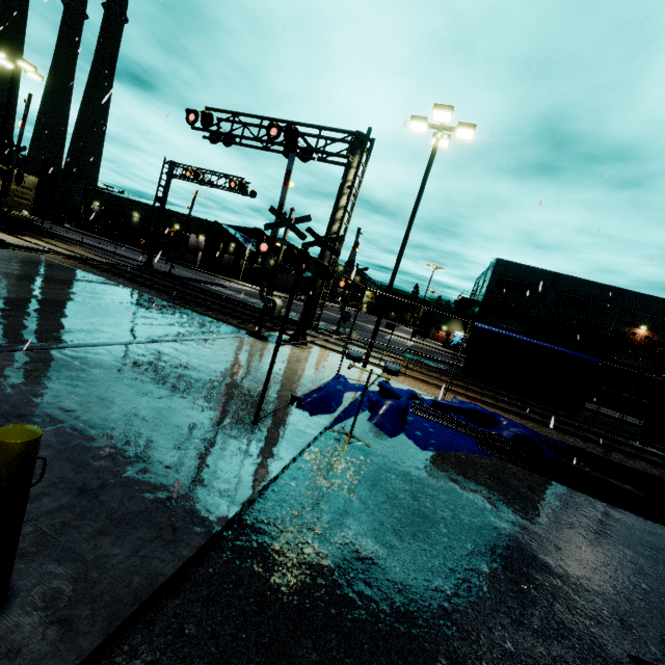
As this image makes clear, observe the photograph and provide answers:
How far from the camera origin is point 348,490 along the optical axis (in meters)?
4.84

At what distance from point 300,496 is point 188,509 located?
1.50 metres

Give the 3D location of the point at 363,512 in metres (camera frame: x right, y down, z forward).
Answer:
(0.41, 2.41, 4.44)

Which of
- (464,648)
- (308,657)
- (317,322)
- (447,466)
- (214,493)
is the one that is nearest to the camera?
(308,657)

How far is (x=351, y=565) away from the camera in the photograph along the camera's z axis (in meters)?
3.50

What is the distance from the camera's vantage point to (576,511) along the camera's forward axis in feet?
21.5

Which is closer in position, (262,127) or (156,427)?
(156,427)

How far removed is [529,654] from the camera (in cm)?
311

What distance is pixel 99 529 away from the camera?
2.85m

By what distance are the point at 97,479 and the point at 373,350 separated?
1643 cm

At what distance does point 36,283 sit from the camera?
12.0m

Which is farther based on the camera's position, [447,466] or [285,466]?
[447,466]

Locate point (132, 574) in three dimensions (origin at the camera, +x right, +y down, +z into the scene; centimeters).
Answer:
(-154, 186, 256)

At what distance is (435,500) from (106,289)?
15830mm

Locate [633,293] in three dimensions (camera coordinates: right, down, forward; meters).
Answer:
(40.82, -5.29, 45.12)

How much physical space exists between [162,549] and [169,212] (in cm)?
6297

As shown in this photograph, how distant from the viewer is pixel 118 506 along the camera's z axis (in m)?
3.15

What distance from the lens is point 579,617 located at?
3.76 m

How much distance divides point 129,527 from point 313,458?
2918 mm

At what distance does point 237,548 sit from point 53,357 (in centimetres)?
501

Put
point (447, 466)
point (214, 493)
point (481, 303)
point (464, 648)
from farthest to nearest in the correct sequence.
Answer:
point (481, 303) > point (447, 466) > point (214, 493) > point (464, 648)

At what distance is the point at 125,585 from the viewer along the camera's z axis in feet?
8.09
